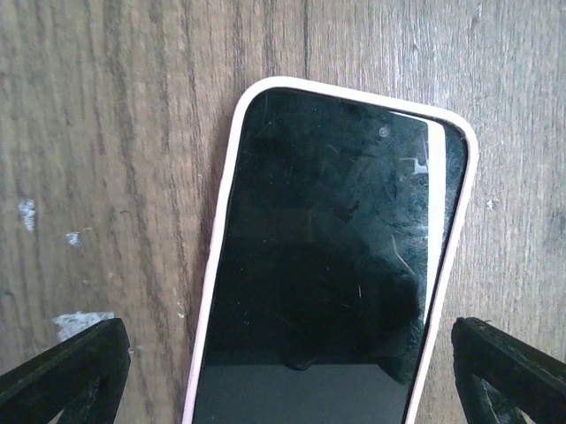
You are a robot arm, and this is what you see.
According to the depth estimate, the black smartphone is 10.7 centimeters from the camera.
